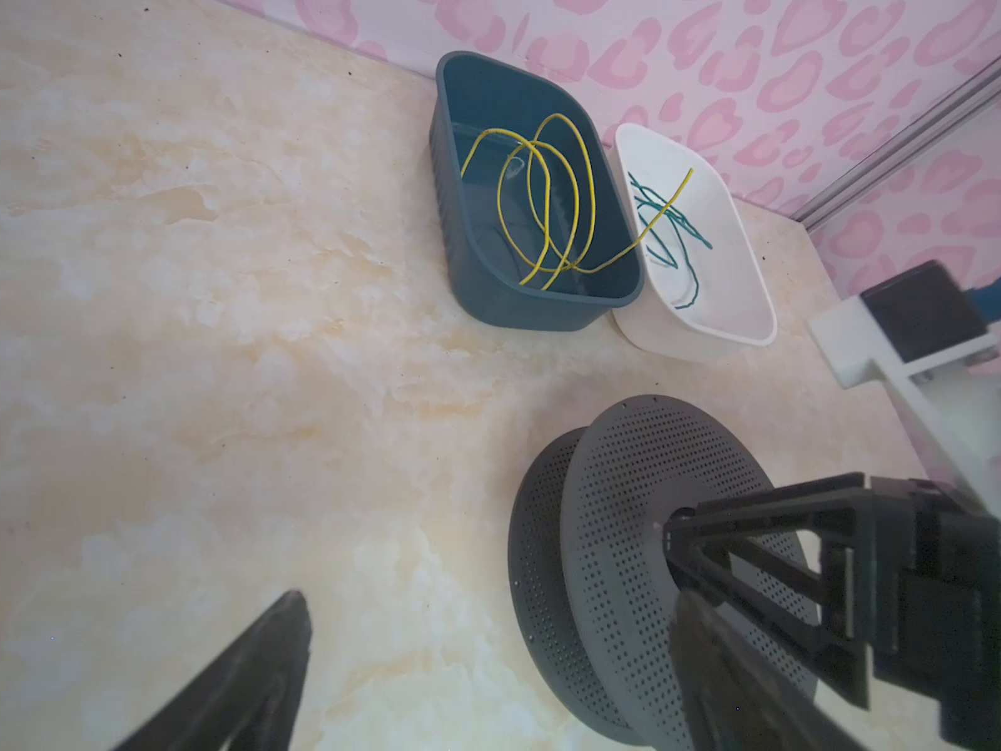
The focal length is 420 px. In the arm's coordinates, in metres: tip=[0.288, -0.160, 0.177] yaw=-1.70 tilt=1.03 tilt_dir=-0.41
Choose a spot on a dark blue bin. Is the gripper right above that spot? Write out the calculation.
Dark blue bin: at (472, 260)
Where the gripper would land: (353, 622)
Gap right in the image: about 0.040 m
Gap up in the image: about 0.204 m
Image right, in the arm's axes = (cos(yaw), sin(yaw)) = (cos(-1.70), sin(-1.70)) = (-0.129, -0.992)
Image up, in the arm's axes = (-sin(yaw), cos(yaw)) = (0.992, -0.129)
Move = gap right * image right + gap up * image up = 0.040 * (-0.129, -0.992) + 0.204 * (0.992, -0.129) = (0.197, -0.066) m
Target = tip + move = (0.288, -0.160) + (0.197, -0.066) = (0.485, -0.226) m
Length of the move = sqrt(0.197^2 + (-0.066)^2) = 0.208 m
Lined up (within 0.02 m)? 0.208 >= 0.02, so no
